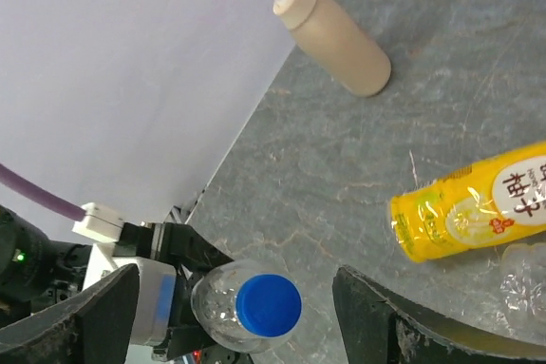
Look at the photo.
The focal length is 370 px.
[request] What's the straight-line gap from fingertip to the cap at (268, 299)?
[A] 33 millimetres
[B] 9 millimetres
[C] 17 millimetres
[reply] [A] 33 millimetres
[request] Let me know the depth of the beige pump-top soap bottle.
[A] 409 millimetres
[B] 198 millimetres
[reply] [A] 409 millimetres
[request] How far laterally do the gripper fingers have to travel to be aligned with the beige pump-top soap bottle?
[A] 100 millimetres left
[B] 100 millimetres right
[reply] [B] 100 millimetres right
